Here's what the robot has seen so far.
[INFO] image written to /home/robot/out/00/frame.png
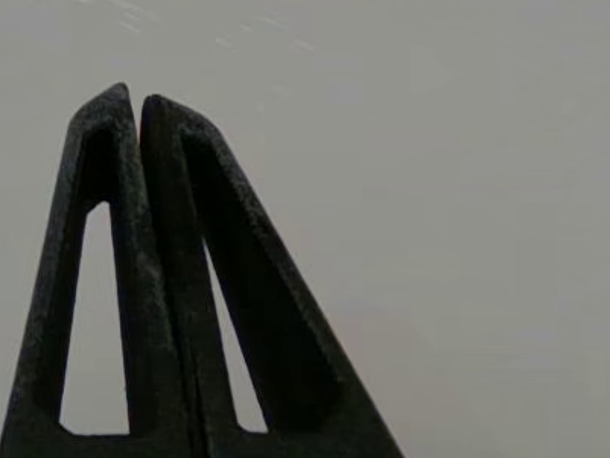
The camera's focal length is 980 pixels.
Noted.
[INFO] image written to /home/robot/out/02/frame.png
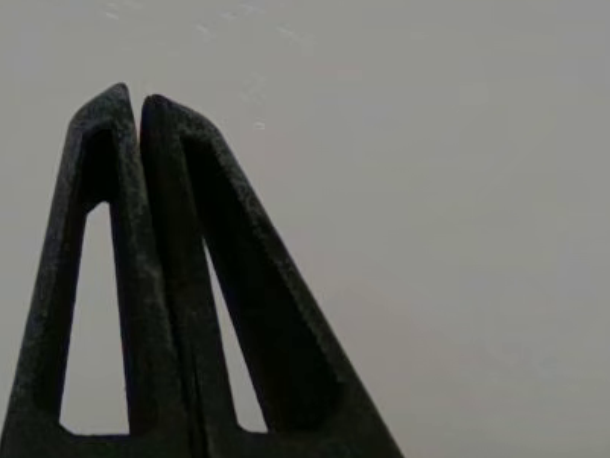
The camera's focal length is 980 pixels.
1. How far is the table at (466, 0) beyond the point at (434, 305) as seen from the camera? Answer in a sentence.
From the camera, the table at (466, 0) is more distant than the point at (434, 305) by 0.048 m.
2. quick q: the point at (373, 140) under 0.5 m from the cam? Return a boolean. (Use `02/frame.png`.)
True
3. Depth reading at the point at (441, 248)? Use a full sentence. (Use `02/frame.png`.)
The camera's distance to the point at (441, 248) comes out to 0.225 m.
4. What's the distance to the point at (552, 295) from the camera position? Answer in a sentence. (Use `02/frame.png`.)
By my estimate, the point at (552, 295) is 0.223 m from the camera.
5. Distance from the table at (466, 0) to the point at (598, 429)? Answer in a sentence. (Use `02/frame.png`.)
From the point at (598, 429) to the table at (466, 0) it is 0.113 m.
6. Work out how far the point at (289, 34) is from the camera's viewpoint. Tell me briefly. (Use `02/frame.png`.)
The scene depth at the point at (289, 34) is 0.251 m.
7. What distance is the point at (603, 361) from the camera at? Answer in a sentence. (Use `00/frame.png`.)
From where the picture was taken, the point at (603, 361) is about 0.220 m away.
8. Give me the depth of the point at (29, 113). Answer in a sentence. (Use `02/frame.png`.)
In camera coordinates, the point at (29, 113) has a depth of 0.227 m.
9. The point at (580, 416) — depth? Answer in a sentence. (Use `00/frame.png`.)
The point at (580, 416) has a depth from the camera of 0.213 m.
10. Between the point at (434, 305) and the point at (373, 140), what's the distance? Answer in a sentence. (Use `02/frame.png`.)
A straight line from the point at (434, 305) to the point at (373, 140) would be 0.043 m long.
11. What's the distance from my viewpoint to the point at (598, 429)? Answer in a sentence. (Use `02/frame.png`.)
In camera coordinates, the point at (598, 429) has a depth of 0.208 m.
